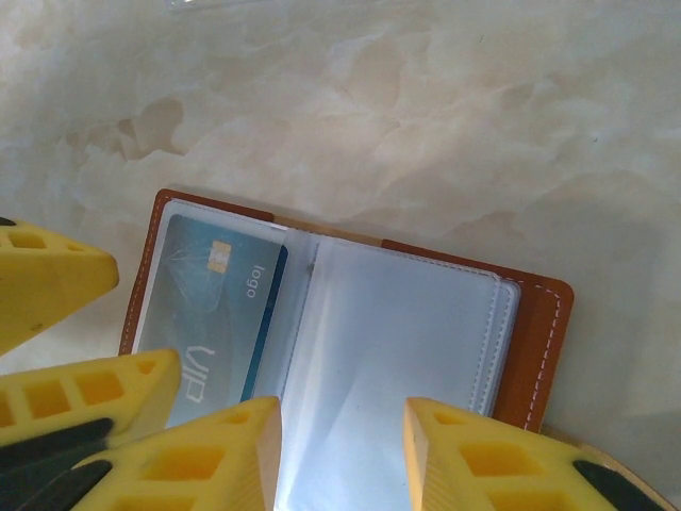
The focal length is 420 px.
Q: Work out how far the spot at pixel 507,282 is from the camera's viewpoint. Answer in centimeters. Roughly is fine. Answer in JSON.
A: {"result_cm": 12}
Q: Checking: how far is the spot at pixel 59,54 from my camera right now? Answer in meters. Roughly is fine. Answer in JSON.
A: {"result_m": 0.22}
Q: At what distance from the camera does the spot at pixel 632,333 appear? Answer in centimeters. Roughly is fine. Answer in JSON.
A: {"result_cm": 11}
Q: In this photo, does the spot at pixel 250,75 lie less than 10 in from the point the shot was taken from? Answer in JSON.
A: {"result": true}
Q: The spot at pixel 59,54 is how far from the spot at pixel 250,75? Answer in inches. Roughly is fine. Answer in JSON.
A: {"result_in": 5}
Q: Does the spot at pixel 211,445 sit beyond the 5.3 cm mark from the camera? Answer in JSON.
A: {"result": true}
